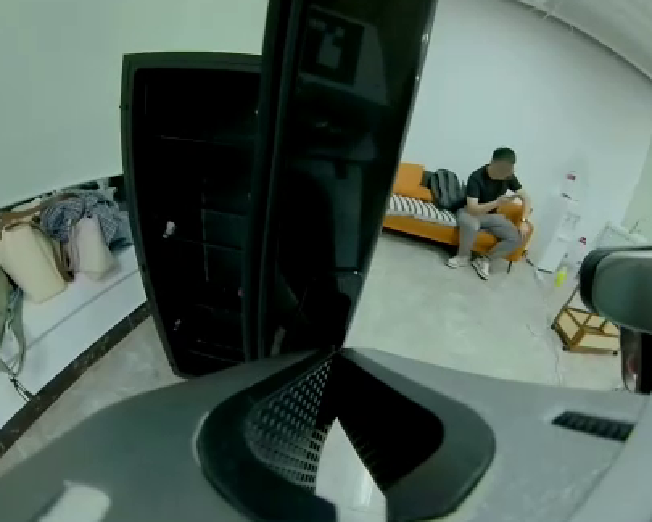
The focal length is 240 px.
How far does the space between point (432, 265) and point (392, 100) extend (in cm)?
210.8

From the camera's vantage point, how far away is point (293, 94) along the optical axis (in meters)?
0.071

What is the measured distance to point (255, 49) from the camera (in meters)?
1.231

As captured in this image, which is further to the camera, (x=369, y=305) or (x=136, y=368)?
(x=369, y=305)

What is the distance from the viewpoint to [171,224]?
635 millimetres

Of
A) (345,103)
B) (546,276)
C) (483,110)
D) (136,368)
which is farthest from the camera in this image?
(546,276)

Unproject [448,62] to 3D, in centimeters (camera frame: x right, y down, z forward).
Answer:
(118.8, -190.7, 172.3)

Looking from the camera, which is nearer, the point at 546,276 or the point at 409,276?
the point at 409,276

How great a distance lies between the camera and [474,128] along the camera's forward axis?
1973mm

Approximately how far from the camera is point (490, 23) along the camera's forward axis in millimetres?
1381

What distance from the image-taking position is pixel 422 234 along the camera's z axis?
207.0cm

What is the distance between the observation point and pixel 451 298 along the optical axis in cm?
162.0

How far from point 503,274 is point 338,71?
8.532ft

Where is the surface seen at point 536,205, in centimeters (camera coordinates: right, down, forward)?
(235.7, -55.6, 212.8)

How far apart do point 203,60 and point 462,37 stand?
264.9 centimetres

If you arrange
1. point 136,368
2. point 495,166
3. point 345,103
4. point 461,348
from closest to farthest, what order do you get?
point 345,103, point 136,368, point 461,348, point 495,166

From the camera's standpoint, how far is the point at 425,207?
82.38 inches

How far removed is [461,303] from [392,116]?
1815 mm

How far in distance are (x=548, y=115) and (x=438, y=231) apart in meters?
1.777

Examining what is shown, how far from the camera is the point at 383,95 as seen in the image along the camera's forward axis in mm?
70

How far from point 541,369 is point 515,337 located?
0.274 metres

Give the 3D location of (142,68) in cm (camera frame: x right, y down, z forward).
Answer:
(-36.8, -36.0, 32.2)
